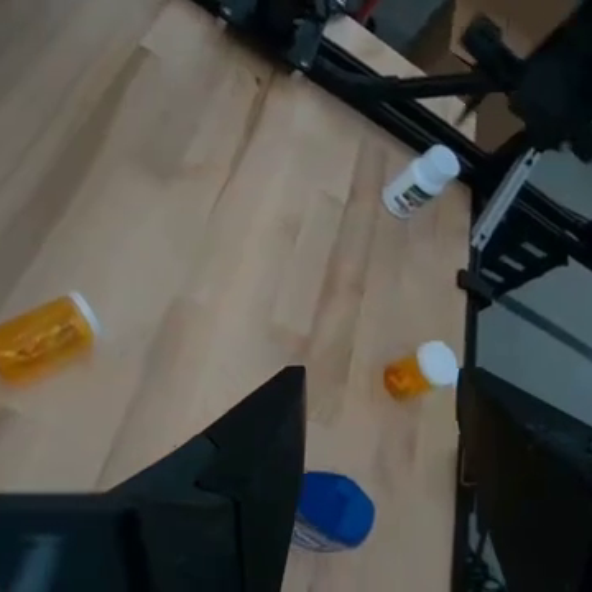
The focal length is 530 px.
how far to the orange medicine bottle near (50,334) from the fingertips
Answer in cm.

33.7 centimetres

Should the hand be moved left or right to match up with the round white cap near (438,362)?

Right

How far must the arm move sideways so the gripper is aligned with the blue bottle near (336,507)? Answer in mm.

Left 12 millimetres

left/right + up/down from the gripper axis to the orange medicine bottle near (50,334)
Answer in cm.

Left 21.3 centimetres and down 9.4 centimetres

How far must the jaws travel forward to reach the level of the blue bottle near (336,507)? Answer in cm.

20.7 centimetres

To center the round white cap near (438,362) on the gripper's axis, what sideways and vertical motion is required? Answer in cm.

Right 8.7 centimetres and down 17.9 centimetres

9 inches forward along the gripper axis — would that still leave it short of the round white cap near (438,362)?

Yes

